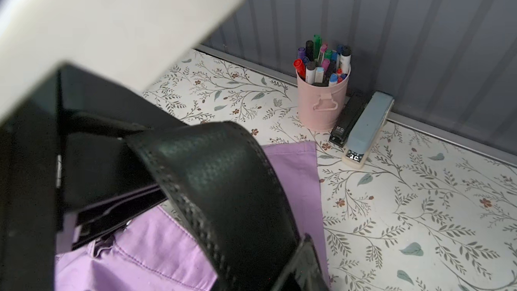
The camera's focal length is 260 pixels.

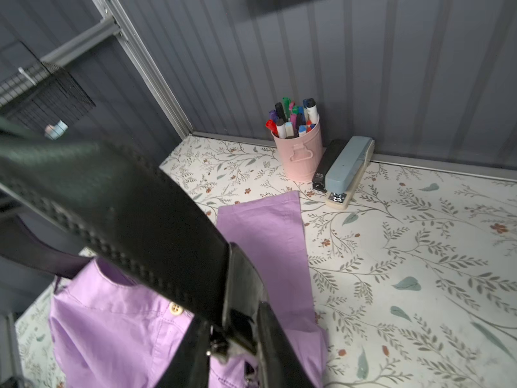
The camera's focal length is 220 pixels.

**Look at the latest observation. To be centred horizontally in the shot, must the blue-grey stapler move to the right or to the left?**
Left.

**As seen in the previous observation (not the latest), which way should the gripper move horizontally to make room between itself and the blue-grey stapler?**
Left.

